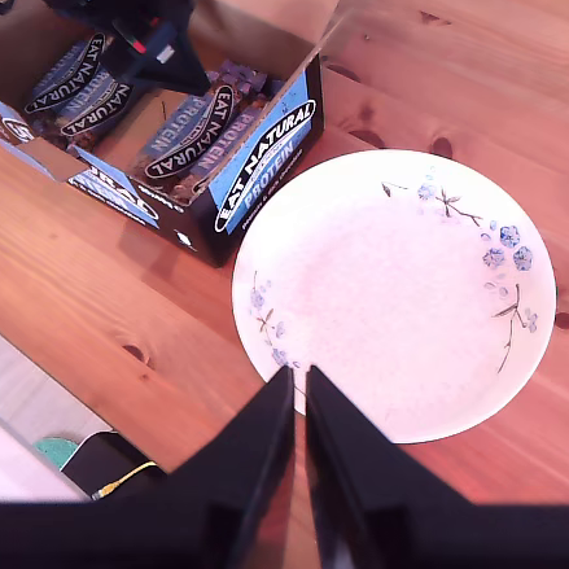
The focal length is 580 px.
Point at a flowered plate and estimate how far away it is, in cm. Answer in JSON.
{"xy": [392, 270], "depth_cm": 39.1}
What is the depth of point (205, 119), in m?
0.436
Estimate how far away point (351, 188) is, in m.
0.408
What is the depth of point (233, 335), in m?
0.392
